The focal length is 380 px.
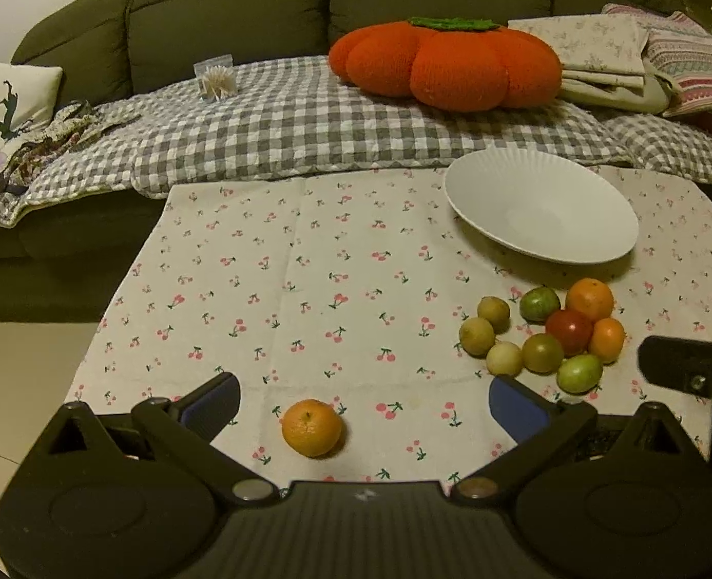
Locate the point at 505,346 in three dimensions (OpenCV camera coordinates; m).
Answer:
(0.103, 0.039, 0.248)

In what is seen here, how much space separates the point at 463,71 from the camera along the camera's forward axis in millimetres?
402

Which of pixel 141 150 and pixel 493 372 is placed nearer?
pixel 493 372

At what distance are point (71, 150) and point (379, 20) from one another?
2.495ft

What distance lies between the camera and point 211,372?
0.900 ft

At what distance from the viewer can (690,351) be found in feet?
0.296

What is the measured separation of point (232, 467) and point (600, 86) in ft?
2.585

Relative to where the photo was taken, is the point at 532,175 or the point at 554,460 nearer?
the point at 554,460

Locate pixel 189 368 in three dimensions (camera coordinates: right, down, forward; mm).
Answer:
(-131, 62, 278)

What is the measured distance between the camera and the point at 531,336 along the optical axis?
25.4 cm

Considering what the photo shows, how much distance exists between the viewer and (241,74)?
2.373ft

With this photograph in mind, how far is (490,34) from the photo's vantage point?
43.0cm

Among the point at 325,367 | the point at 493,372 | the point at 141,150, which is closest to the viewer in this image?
the point at 493,372

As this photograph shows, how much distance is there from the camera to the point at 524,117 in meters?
0.471

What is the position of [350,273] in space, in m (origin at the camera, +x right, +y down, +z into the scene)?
(-0.005, -0.014, 0.342)

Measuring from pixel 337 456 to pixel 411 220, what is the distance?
9.57 inches

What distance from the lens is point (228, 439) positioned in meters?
0.235

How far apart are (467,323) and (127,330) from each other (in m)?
0.294

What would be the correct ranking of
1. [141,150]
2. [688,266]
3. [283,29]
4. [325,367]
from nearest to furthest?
[325,367]
[688,266]
[141,150]
[283,29]

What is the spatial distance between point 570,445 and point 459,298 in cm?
23.7

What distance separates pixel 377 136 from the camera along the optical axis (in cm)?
45.4

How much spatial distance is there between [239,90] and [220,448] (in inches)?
24.37

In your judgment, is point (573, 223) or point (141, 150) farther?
point (141, 150)
